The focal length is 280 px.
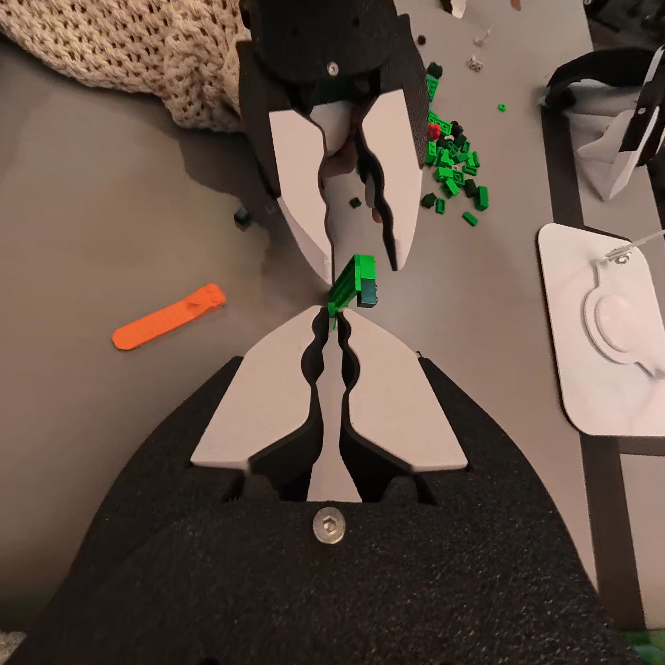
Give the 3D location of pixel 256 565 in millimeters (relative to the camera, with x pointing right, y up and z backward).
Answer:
(-12, -37, -45)

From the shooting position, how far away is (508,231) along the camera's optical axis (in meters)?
0.30

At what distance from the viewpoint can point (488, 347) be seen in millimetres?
260

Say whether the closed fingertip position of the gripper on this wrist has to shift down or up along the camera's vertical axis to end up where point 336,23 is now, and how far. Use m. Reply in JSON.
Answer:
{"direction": "up", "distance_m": 0.140}

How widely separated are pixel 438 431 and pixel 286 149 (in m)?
0.15

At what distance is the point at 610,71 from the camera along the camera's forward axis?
31.3 cm

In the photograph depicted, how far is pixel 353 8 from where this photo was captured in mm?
135

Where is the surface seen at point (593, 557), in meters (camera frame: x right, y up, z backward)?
(0.222, -0.191, -0.238)

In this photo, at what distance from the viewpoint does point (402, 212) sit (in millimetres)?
158

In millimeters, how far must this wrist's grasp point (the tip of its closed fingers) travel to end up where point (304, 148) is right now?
89

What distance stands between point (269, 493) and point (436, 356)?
21.4 cm

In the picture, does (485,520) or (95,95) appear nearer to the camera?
(485,520)

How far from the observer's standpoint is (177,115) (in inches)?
8.64

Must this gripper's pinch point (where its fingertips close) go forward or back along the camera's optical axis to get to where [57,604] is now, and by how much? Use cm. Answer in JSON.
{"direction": "back", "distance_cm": 10.0}

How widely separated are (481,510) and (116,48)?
0.35 m

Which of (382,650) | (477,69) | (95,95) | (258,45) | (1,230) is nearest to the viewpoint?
(382,650)

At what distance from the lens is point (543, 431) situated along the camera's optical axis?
25.4 centimetres

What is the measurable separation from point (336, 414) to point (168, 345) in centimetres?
12.9

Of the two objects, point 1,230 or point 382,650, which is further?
point 1,230

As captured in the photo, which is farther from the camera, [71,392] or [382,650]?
[71,392]

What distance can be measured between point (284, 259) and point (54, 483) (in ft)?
0.66

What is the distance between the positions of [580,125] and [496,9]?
255mm

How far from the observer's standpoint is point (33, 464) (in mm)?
160

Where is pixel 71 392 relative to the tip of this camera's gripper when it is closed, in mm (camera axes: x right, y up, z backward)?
(-161, -47, -29)

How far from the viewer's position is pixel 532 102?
0.37 metres

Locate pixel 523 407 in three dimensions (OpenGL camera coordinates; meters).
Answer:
(0.175, -0.069, -0.255)

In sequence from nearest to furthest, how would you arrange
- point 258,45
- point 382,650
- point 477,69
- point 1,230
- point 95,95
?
point 382,650 → point 258,45 → point 1,230 → point 95,95 → point 477,69
